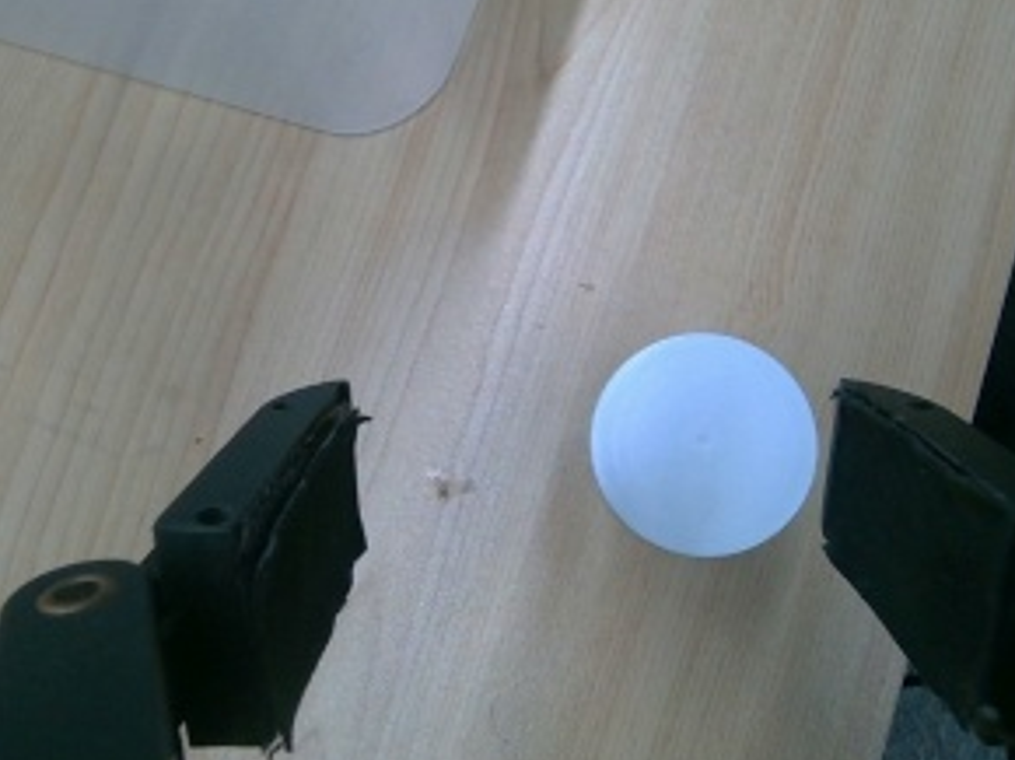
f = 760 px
The true width of the white disc seen at (701, 422) is 4.0 centimetres.
Relative to the camera, the white disc seen at (701, 422) sits at a depth of 13.9 centimetres.
